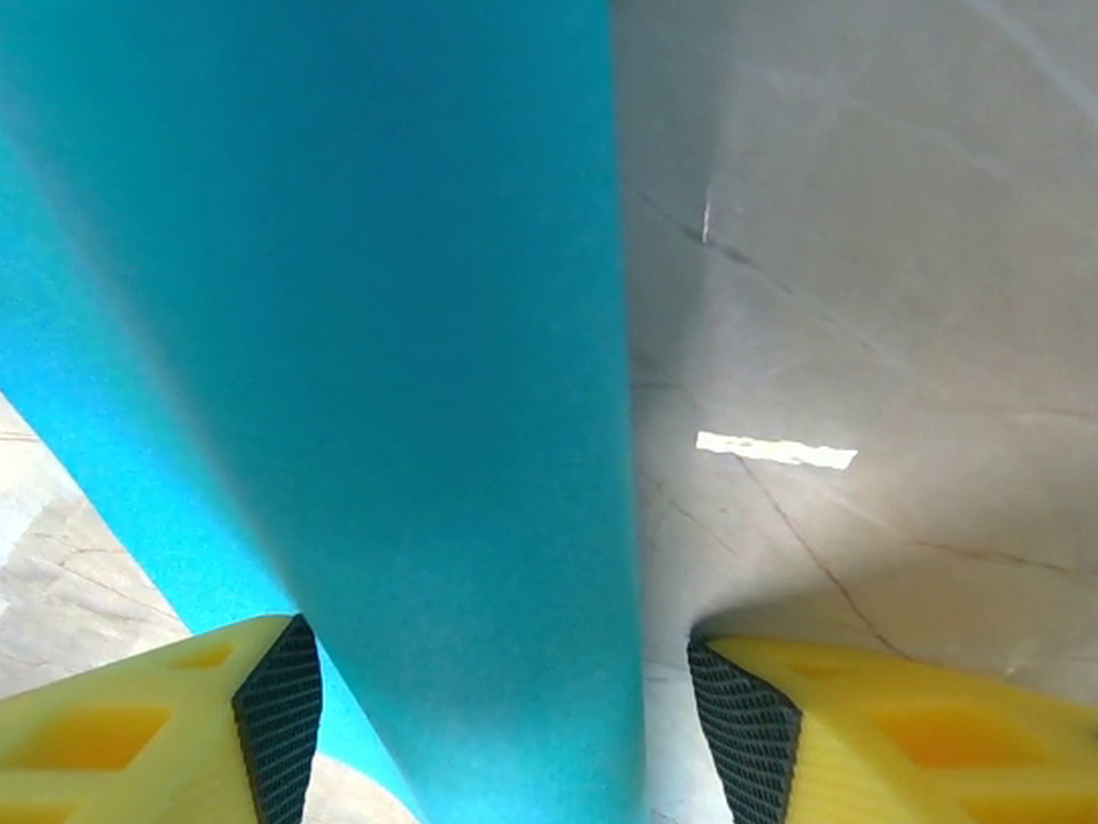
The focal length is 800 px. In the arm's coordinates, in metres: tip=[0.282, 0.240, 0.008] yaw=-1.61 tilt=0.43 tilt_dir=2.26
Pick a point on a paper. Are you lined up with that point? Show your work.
Paper: pixel (313, 231)
Spot straight below the gripper: (517, 653)
Error right in the image ≈ -0.015 m
Error up in the image ≈ 0.055 m
Image right, in the arm's axes = (cos(yaw), sin(yaw)) = (cos(-1.61), sin(-1.61)) = (-0.039, -0.999)
Image up, in the arm's axes = (-sin(yaw), cos(yaw)) = (0.999, -0.039)
Move = error right * image right + error up * image up = -0.015 * (-0.039, -0.999) + 0.055 * (0.999, -0.039) = (0.056, 0.013) m
Goal = tip + move = (0.282, 0.240) + (0.056, 0.013) = (0.338, 0.253) m
Distance to move = sqrt(0.056^2 + 0.013^2) = 0.057 m
Lined up (within 0.02 m)? 0.057 >= 0.02, so no
